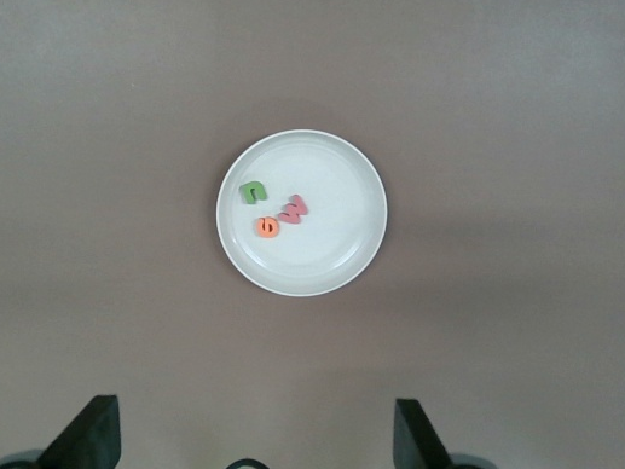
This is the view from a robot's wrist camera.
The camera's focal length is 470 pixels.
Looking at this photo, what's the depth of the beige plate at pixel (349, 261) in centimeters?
~57.3 centimeters
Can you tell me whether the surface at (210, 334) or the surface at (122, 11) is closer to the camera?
the surface at (122, 11)
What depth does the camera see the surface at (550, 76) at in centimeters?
~54.8 centimeters
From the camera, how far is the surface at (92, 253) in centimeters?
~55.7 centimeters
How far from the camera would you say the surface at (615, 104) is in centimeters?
~56.3 centimeters
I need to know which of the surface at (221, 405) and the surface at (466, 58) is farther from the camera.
the surface at (221, 405)
